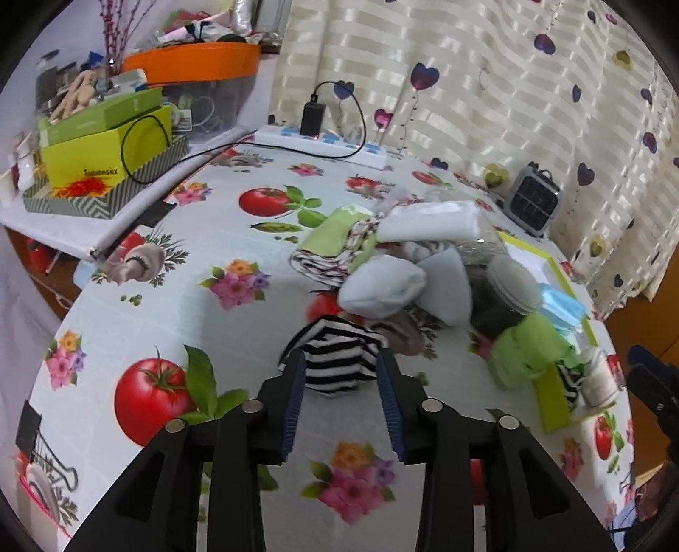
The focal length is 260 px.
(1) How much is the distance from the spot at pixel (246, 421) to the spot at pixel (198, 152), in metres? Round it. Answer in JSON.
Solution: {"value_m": 0.49}
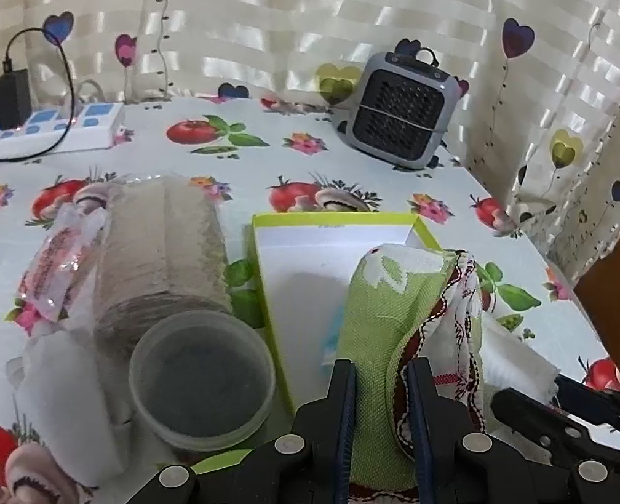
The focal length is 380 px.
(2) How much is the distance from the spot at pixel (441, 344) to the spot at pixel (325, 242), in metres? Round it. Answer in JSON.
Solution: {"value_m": 0.21}
